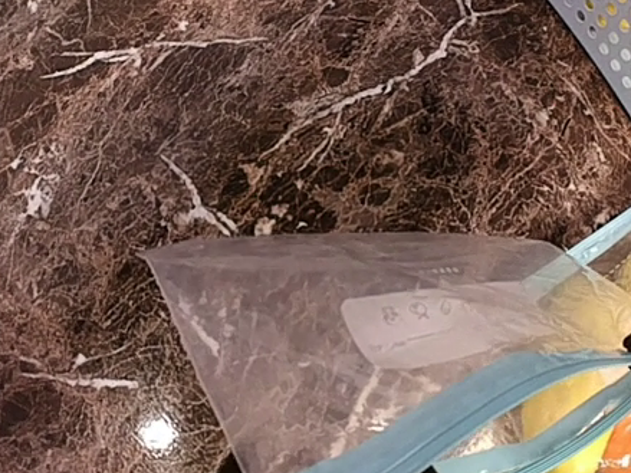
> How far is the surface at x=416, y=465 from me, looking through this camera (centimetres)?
about 7.9 cm
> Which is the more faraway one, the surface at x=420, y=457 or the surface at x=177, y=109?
the surface at x=177, y=109
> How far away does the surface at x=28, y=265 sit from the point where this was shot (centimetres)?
about 29.0 cm
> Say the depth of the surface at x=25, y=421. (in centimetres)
about 27.2 cm
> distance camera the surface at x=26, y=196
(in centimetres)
about 29.9 cm
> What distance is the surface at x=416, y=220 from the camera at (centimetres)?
about 29.6 cm
